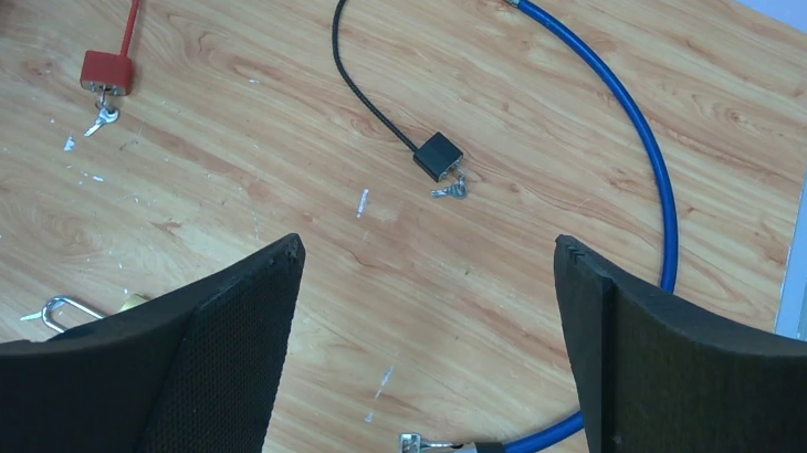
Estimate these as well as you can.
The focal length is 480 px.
Q: From the fingertips, how far forward (along the gripper axis) is the key at pixel (106,118)?
a) 5.6cm
b) 22.8cm
c) 11.3cm
d) 2.8cm
A: b)
Q: How far should the hand move laterally to line up with the key at pixel (106,118)?
a) 29.4cm to the left
b) 29.4cm to the right
A: a)
